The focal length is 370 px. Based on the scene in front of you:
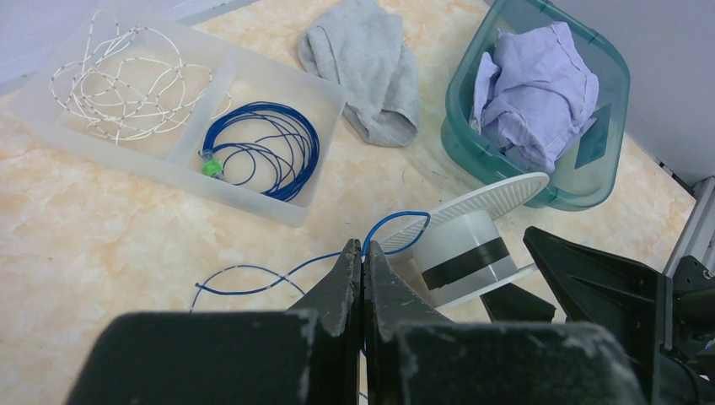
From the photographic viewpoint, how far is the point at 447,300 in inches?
11.48

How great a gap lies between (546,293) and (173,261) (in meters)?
0.45

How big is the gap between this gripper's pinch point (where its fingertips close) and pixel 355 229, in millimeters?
286

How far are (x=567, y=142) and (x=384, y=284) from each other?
553mm

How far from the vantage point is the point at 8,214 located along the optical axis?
1.124 ft

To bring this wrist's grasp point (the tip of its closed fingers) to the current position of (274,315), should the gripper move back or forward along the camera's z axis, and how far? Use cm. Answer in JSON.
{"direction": "back", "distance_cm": 11.5}

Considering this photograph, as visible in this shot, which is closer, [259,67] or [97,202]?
[97,202]

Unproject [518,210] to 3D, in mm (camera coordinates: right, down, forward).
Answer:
(219, 11, 514)

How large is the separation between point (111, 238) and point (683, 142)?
35.90 inches

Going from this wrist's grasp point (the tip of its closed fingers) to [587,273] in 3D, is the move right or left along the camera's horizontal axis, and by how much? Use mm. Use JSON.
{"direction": "right", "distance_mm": 142}

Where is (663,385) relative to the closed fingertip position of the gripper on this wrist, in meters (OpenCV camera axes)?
(0.169, 0.084, 0.054)

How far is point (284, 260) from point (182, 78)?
10.09 inches

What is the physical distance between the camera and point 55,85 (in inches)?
14.94

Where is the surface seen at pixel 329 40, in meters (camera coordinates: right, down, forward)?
(-0.046, -0.219, 0.490)

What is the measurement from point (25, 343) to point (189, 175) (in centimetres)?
19.5

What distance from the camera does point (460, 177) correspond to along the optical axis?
0.51 m

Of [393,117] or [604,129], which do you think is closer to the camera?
[393,117]

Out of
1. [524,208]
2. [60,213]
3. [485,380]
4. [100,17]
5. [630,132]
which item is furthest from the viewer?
[630,132]

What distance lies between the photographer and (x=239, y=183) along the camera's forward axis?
405mm

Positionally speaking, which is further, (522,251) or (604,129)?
(604,129)

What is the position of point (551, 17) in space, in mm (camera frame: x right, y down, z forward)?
(316, -310, 605)

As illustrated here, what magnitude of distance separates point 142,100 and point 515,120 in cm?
45.8

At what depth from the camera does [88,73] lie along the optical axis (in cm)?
40.6

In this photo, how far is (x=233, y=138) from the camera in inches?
17.04

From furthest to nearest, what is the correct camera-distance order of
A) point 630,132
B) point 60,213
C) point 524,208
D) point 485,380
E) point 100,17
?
point 630,132 > point 524,208 > point 100,17 > point 60,213 > point 485,380

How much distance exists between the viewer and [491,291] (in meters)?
0.30

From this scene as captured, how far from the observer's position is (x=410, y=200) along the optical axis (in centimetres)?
47.2
